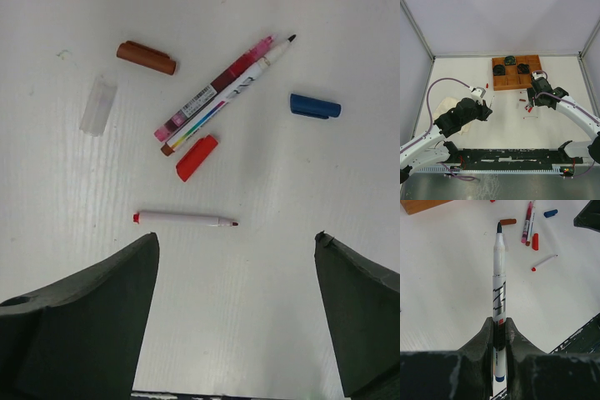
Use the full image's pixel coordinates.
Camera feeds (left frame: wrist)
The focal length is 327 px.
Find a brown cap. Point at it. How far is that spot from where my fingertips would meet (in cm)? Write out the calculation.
Where the fingertips would meet: pixel (236, 237), depth ≈ 14.9 cm
Brown cap: pixel (146, 57), depth ≈ 23.6 cm
Forward = object depth − fingertip depth = 23.6 − 14.9 = 8.7 cm
Right of the fingertips ≈ -6.7 cm
Down from the fingertips ≈ -12.1 cm
Straight-line distance = √(forward² + right² + down²) = √(8.7² + (-6.7)² + (-12.1)²) = 16.3 cm
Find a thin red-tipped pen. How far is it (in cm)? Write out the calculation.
Position in the image: (186, 219)
Edge pixels: (133, 216), (233, 221)
Apparent size = √((233 − 133)² + (221 − 216)²) = 100 px
True size ≈ 8.4 cm
Depth = focal length × true size ÷ apparent size = 327 × 8.4 ÷ 100 = 27.5 cm
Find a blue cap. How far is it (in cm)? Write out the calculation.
Position in the image: (315, 106)
Edge pixels: (289, 102), (340, 114)
Apparent size = √((340 − 289)² + (114 − 102)²) = 52 px
True size ≈ 4.3 cm
Depth = focal length × true size ÷ apparent size = 327 × 4.3 ÷ 52 = 27.0 cm
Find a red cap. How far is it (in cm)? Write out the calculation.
Position in the image: (197, 157)
Edge pixels: (178, 176), (213, 135)
Apparent size = √((213 − 178)² + (176 − 135)²) = 54 px
True size ≈ 4.3 cm
Depth = focal length × true size ÷ apparent size = 327 × 4.3 ÷ 54 = 26.0 cm
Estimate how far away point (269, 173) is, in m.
0.28
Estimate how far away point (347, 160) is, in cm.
27.8
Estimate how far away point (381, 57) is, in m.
0.26
